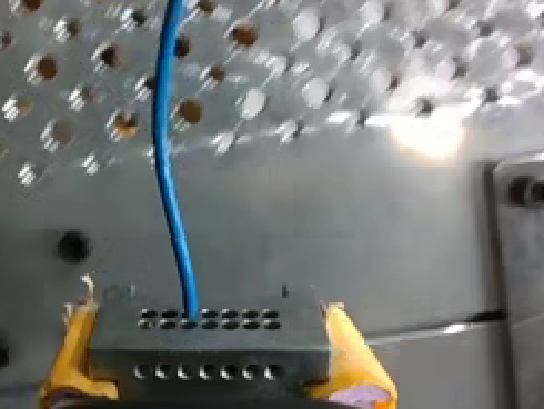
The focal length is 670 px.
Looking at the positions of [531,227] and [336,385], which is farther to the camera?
[531,227]

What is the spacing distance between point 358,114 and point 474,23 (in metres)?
0.042

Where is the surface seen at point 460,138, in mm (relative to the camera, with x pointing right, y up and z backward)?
(57, 20, -213)

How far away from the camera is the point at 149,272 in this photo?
0.675 ft

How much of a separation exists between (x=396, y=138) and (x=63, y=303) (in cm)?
11.5

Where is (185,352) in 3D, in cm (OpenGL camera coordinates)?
(-1.4, -2.4, -10.7)

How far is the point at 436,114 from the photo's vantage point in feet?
0.693

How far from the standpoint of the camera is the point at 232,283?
0.210m

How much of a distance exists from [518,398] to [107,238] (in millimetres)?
141

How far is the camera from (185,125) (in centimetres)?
20.1

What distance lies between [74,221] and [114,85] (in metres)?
0.043

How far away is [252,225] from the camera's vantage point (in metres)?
0.208

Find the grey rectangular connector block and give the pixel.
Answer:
(207,347)

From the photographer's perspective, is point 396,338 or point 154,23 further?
point 396,338

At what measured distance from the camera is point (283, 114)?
20.5cm

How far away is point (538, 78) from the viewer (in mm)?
214

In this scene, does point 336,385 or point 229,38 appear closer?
point 336,385

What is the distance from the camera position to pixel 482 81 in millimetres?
212

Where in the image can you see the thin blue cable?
(163, 152)
